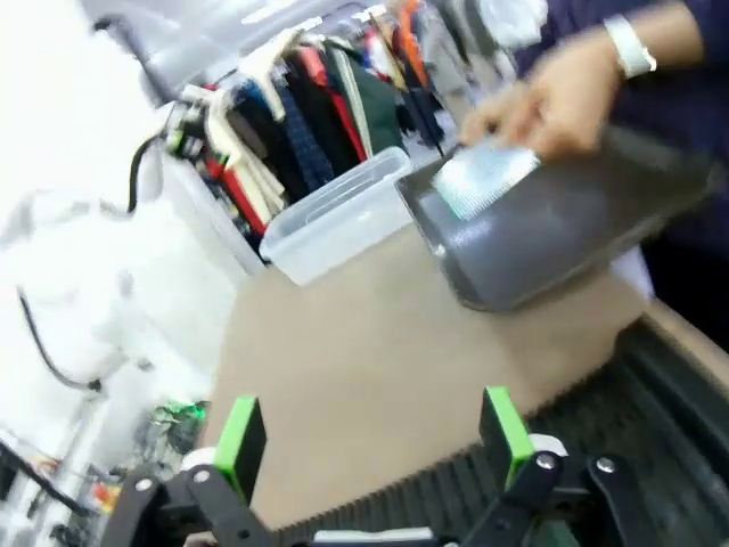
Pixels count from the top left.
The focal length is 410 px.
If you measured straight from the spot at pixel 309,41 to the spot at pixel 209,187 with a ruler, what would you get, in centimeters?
106.6 cm

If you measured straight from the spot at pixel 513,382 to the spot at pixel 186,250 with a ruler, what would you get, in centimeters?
184.4 cm

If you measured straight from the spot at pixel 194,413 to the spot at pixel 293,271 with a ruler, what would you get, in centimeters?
43.2 cm

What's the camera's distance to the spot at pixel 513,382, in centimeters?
35.2 cm

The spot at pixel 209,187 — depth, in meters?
2.304 m

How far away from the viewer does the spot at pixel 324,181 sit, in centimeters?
189.3 cm

